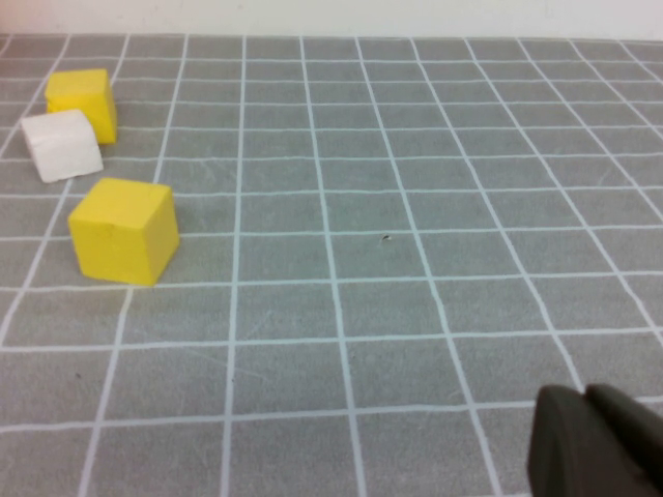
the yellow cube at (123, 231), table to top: 0.035 m
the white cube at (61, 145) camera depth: 0.361 m
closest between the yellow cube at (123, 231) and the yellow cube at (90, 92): the yellow cube at (123, 231)
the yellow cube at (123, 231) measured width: 0.053 m
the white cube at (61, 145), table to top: 0.027 m
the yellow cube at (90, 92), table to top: 0.035 m
